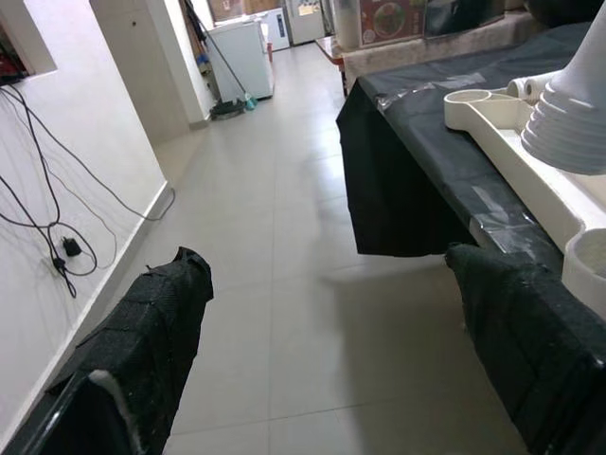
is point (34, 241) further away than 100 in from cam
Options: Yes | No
No
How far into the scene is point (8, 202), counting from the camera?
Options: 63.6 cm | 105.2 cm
105.2 cm
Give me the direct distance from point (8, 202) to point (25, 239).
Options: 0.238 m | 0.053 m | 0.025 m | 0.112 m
0.112 m
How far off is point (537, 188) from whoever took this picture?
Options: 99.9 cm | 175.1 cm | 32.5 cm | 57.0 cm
32.5 cm
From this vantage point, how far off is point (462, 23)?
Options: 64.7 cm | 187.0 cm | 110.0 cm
110.0 cm
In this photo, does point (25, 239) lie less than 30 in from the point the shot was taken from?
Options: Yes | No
No
